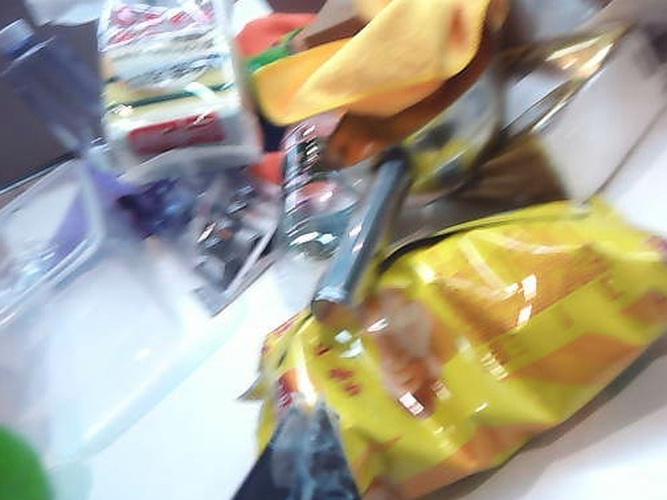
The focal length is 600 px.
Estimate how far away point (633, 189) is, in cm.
31.0
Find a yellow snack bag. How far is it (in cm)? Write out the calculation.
Location: (503, 319)
Edges: (428, 240), (545, 428)
Apparent span = sqrt((545 - 428)**2 + (428 - 240)**2) = 221 px
True span ~ 8.3 cm
Distance = focal length * true span / apparent span = 600 * 8.3 / 221 = 22.5 cm
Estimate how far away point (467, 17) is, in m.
0.367
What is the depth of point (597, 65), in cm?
31.4
